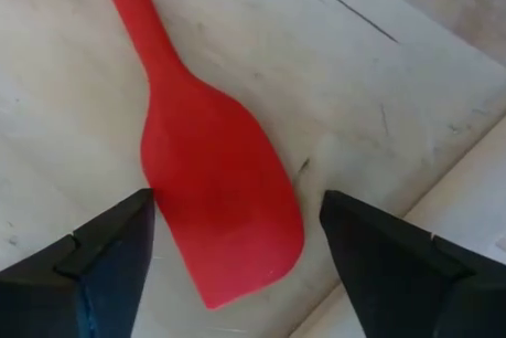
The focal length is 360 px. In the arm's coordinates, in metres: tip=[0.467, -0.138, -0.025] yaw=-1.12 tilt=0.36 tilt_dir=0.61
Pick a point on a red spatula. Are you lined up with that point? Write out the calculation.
Red spatula: pixel (214, 171)
Going straight down, the gripper lands at: (242, 204)
Gap right in the picture ≈ -0.008 m
Gap up in the picture ≈ 0.011 m
Picture right, in the arm's axes = (cos(yaw), sin(yaw)) = (cos(-1.12), sin(-1.12)) = (0.436, -0.900)
Picture up, in the arm's axes = (-sin(yaw), cos(yaw)) = (0.900, 0.436)
Move = gap right × picture right + gap up × picture up = -0.008 × (0.436, -0.900) + 0.011 × (0.900, 0.436) = (0.006, 0.012) m
New position = tip + move = (0.467, -0.138) + (0.006, 0.012) = (0.473, -0.126) m
Distance to move = √(0.006² + 0.012²) = 0.013 m
Lined up (within 0.02 m)? 0.013 < 0.02, so yes
